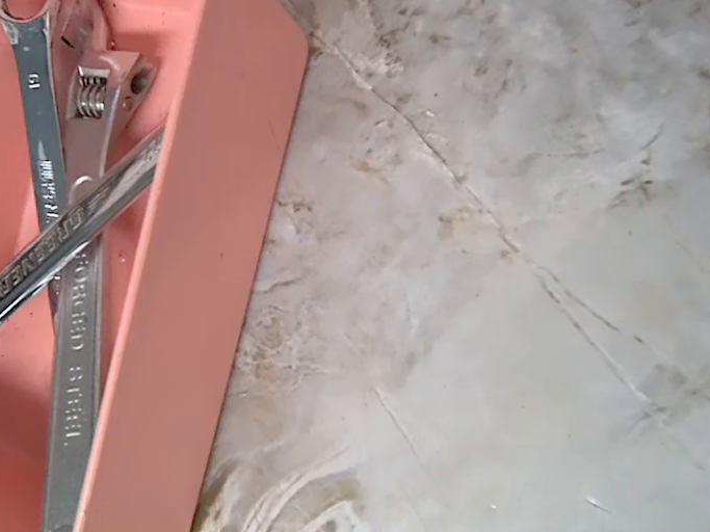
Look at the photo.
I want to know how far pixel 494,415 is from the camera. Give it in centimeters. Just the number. 25.1
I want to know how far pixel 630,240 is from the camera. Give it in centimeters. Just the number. 23.7
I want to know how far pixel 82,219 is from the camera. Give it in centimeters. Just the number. 27.2
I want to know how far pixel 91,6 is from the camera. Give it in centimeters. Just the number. 30.6
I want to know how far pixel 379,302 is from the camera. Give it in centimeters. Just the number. 26.8
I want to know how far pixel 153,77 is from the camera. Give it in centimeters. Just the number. 30.3
